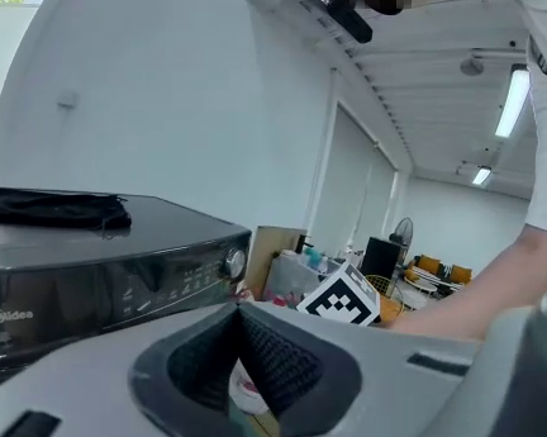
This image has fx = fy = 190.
[request] Does the camera see the surface at (x=275, y=66) from a shorter distance than the surface at (x=388, y=160)? Reply YES or NO.
[reply] YES
[request] How far from the surface at (x=388, y=160) is the surface at (x=326, y=128), in m? A rough figure will do.
[reply] Around 2.9 m.
[request] Please determine how far apart the surface at (x=223, y=188) and the surface at (x=371, y=228) are. In m, please. A rough figure will do.
[reply] Around 3.9 m, point to point.
